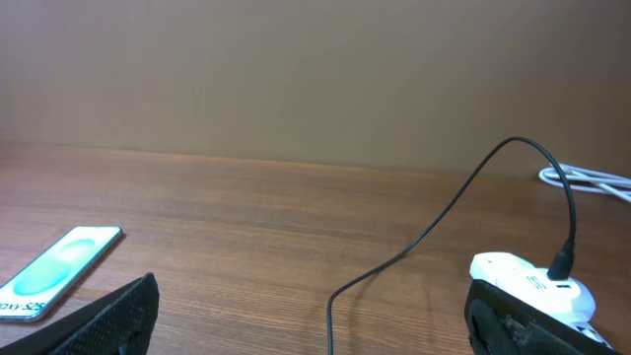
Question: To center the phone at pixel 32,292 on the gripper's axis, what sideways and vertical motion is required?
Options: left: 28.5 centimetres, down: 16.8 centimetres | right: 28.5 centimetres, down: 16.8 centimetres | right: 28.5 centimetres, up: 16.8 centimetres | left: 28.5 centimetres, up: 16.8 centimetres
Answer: left: 28.5 centimetres, down: 16.8 centimetres

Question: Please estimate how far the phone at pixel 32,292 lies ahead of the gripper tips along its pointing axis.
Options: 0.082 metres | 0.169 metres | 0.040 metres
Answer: 0.169 metres

